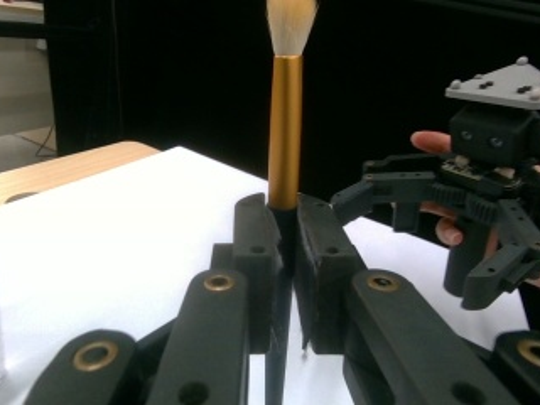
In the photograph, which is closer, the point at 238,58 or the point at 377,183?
the point at 377,183

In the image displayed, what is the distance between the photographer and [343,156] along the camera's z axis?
1.071 meters

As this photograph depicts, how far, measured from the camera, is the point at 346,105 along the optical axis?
40.17 inches

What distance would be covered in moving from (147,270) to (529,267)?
10.58 inches

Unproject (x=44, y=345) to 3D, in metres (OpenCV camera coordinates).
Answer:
(-0.147, 0.093, 0.228)

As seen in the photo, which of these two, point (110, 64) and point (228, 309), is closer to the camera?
point (228, 309)

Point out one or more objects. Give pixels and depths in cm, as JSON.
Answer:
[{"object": "makeup brush", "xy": [286, 127], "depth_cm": 9.1}]

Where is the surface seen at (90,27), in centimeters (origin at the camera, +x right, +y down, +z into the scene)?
(-59.9, -58.2, 117.4)

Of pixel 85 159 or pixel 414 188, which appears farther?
pixel 85 159

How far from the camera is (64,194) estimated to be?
39.0 centimetres

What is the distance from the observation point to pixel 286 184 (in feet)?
0.313

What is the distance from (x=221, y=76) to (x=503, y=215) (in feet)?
3.466

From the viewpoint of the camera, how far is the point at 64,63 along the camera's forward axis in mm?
1152

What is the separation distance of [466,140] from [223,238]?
23.9cm

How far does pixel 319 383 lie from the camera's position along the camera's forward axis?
0.850 feet

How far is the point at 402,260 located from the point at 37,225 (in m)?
0.388

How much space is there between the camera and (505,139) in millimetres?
227

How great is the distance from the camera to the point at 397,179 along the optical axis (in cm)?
26.8
